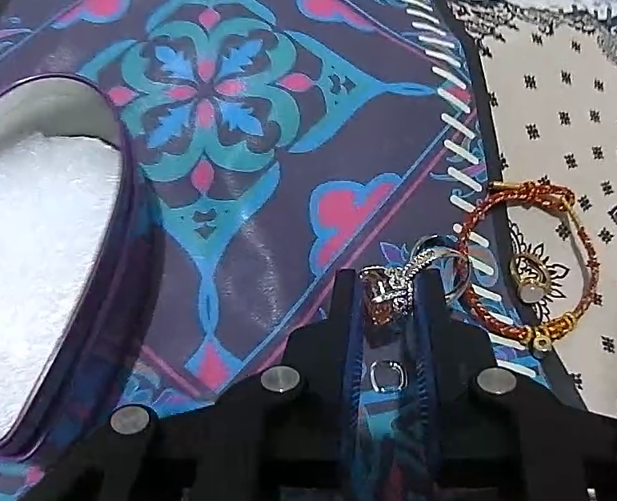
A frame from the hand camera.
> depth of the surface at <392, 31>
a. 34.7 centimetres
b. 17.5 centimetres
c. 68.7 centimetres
b.
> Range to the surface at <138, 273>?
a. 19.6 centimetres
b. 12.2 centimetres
b.
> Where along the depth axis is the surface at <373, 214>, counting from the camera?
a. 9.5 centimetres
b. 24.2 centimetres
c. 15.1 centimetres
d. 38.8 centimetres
c.
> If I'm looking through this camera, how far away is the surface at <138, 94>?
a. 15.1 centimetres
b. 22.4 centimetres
a.
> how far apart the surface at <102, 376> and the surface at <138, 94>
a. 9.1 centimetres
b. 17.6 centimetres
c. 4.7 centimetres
a.
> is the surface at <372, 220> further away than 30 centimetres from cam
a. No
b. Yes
a.
